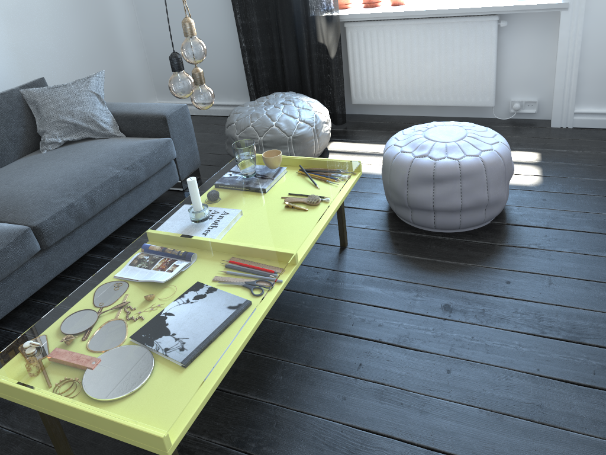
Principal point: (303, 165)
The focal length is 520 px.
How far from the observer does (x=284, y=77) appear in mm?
3776

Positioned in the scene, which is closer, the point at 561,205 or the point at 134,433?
the point at 134,433

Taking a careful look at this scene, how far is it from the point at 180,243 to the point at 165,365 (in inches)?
102

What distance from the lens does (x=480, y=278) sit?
2.06 meters

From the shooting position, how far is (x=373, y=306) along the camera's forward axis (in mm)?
1997

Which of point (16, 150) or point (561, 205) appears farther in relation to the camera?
point (16, 150)

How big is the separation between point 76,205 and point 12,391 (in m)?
1.12

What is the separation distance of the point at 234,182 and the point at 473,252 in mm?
10140

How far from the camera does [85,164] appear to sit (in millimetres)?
2590

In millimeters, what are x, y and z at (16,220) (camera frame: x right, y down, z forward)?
(-1210, 233, 2199)

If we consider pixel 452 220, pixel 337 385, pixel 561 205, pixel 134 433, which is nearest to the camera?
pixel 134 433

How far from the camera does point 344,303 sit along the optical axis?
6.64ft

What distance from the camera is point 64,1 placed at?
3.60 meters

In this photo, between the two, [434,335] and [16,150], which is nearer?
[434,335]

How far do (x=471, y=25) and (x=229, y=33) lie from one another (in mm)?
1768

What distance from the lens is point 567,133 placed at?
3199 millimetres

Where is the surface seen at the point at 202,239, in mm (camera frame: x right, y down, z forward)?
(-1255, 916, 6480)

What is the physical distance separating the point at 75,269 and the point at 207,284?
9.01m

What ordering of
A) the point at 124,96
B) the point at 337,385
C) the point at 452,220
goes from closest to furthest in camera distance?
the point at 337,385 → the point at 452,220 → the point at 124,96

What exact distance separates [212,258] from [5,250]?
9617 mm

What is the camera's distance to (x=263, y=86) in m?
3.85

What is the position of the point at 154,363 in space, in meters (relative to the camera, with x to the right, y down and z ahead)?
(-2.98, 3.96, 10.44)

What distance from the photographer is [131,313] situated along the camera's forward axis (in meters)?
11.0
